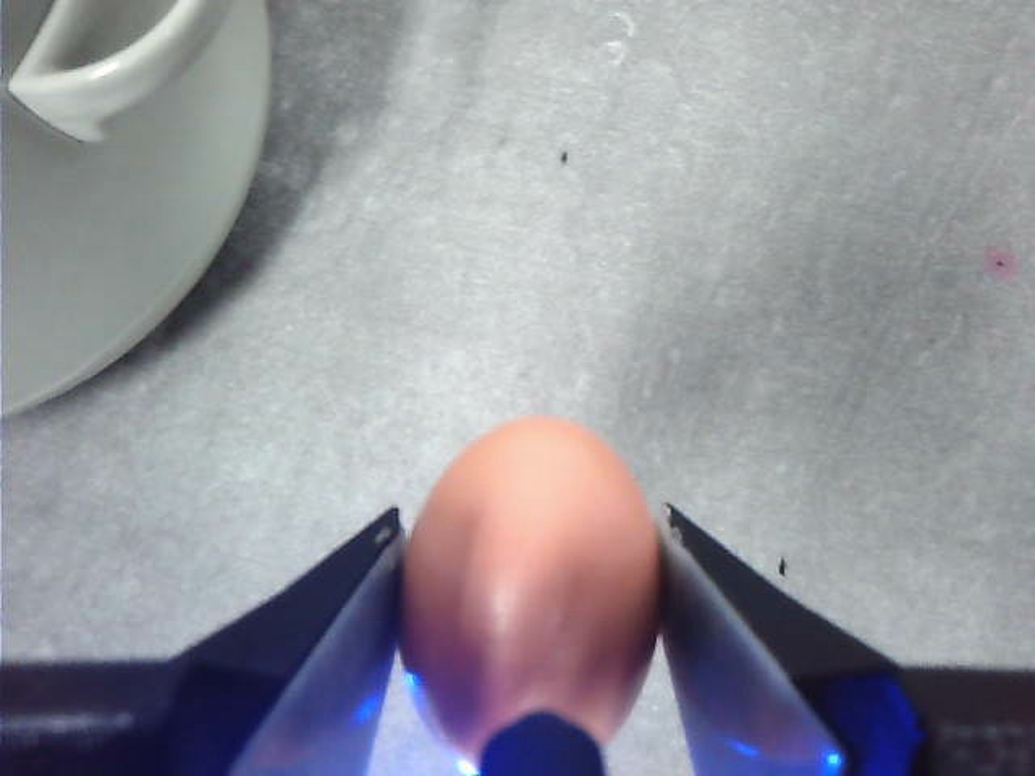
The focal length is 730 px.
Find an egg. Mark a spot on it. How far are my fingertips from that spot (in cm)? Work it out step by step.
Where the fingertips would meet: at (529, 526), depth ≈ 13.4 cm
Egg: at (534, 558), depth ≈ 9.7 cm
Ahead = object depth − fingertip depth = 9.7 − 13.4 = -3.7 cm
Right of the fingertips ≈ 0.1 cm
Down from the fingertips ≈ -0.3 cm
Total distance = √(ahead² + right² + down²) = √((-3.7)² + 0.1² + (-0.3)²) = 3.7 cm
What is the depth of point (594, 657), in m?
0.096
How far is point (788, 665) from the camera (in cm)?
8.1
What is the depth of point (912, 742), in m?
0.057
